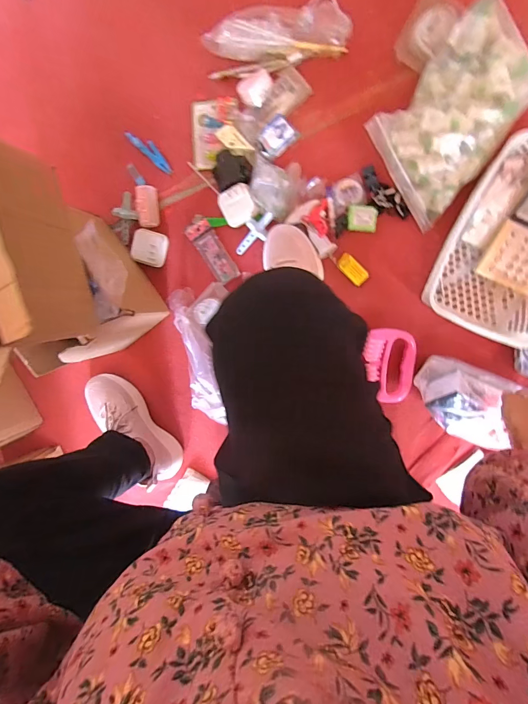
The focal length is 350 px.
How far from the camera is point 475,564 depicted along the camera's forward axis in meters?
0.193

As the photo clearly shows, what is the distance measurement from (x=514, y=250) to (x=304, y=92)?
0.448 meters

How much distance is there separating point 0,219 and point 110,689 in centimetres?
38.0

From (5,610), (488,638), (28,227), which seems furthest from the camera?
(28,227)

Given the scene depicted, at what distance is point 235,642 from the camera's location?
16.9 cm

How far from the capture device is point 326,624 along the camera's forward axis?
0.643 feet

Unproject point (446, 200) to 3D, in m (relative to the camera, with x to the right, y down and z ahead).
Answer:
(0.309, -0.256, 0.589)

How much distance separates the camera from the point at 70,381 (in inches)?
28.89

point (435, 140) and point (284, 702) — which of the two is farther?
point (435, 140)

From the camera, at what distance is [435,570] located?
0.202 metres

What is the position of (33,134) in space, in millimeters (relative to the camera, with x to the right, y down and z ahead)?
(-439, -414, 664)

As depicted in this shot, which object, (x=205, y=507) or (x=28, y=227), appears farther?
(x=28, y=227)

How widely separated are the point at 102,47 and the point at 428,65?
0.606 m

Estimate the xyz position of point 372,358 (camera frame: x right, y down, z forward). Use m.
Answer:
(0.199, 0.012, 0.641)

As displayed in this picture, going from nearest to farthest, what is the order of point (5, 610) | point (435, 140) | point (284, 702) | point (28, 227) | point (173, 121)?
point (284, 702) < point (5, 610) < point (28, 227) < point (435, 140) < point (173, 121)

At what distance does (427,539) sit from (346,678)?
94 millimetres

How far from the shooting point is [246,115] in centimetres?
62.3

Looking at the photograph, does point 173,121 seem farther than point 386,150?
Yes

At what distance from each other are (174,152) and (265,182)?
20.9cm

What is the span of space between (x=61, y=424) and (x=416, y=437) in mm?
747

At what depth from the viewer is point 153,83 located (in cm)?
66.7

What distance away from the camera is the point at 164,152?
68.2 cm

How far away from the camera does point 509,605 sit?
0.559ft
